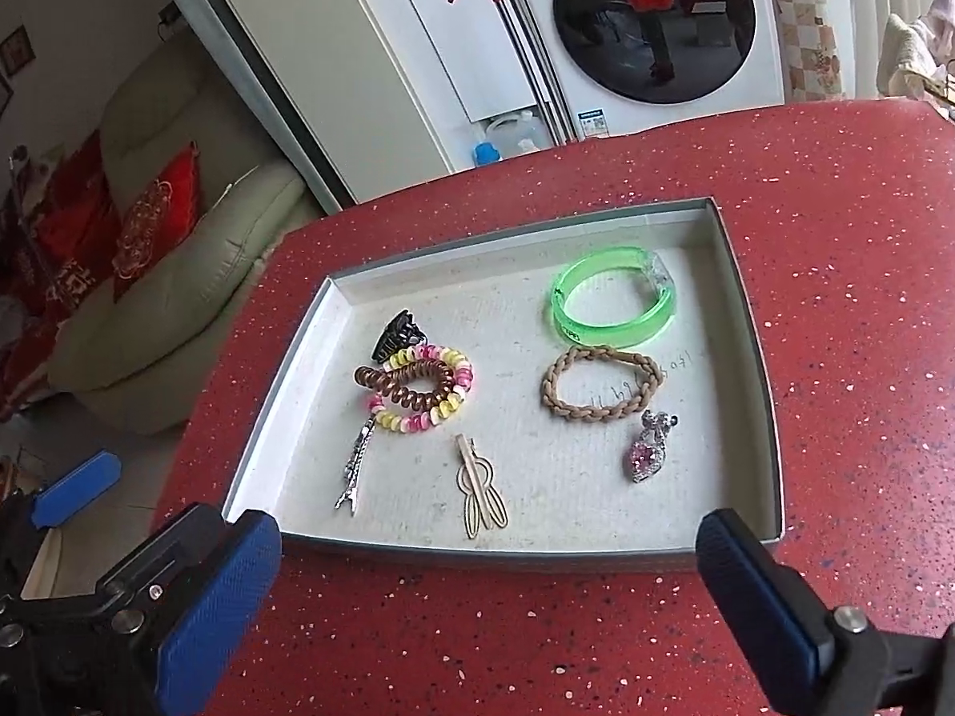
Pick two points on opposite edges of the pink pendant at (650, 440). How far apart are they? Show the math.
Actual span ~ 3.4 cm
Opposite edges: (635, 482), (662, 412)
Span in the image = sqrt((662 - 635)**2 + (482 - 412)**2) = 75 px
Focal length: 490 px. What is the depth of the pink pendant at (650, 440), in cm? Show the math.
Distance = focal length * actual span / span in the image = 490 * 3.4 / 75 = 22.2 cm
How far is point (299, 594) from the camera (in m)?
0.25
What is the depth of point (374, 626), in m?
0.22
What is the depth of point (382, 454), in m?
0.28
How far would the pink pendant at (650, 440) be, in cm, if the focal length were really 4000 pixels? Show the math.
Distance = focal length * actual span / span in the image = 4000 * 3.4 / 75 = 181.3 cm
